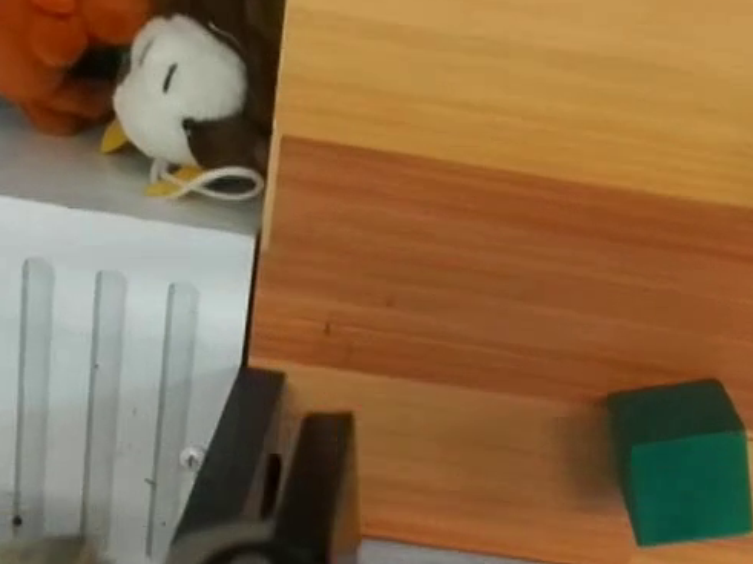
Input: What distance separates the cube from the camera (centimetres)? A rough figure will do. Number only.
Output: 28
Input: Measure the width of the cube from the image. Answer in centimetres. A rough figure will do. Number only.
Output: 3
